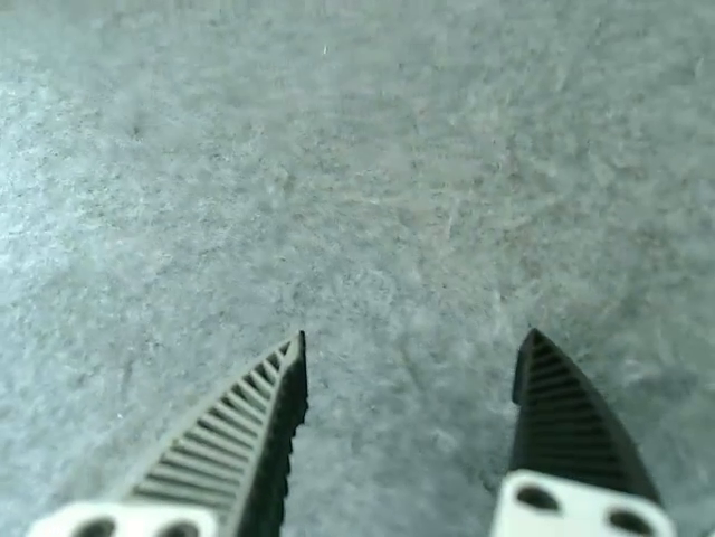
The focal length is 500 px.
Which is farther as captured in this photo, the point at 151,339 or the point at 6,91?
the point at 6,91

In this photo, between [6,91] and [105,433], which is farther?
[6,91]

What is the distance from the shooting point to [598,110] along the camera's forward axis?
19.9 centimetres

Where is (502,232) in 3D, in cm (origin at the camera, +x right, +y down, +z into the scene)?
(5.4, -1.5, 18.7)

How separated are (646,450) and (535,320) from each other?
0.161ft

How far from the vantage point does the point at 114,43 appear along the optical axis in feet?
0.87

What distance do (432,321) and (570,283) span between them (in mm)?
49

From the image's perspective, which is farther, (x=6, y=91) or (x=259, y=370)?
(x=6, y=91)

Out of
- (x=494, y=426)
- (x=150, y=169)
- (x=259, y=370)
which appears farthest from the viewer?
(x=150, y=169)

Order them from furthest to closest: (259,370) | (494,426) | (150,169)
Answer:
(150,169) > (494,426) > (259,370)

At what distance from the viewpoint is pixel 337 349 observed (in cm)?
17.7

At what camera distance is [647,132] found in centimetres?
19.1

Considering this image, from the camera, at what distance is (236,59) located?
24.4 centimetres

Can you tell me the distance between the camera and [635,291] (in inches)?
6.64

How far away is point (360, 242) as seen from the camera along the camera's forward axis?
0.633ft

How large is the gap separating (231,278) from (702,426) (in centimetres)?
16.4

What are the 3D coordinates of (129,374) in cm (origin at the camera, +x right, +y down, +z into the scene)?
(-8.2, 3.7, 18.3)

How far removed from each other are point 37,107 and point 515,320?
0.25 metres

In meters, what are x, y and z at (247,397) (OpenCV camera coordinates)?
(-0.023, 0.026, 0.104)

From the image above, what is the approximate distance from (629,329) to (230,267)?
0.469 ft

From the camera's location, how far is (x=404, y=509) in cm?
15.3

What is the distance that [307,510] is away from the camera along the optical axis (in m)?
0.16

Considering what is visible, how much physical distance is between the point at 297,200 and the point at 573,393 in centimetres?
13.4
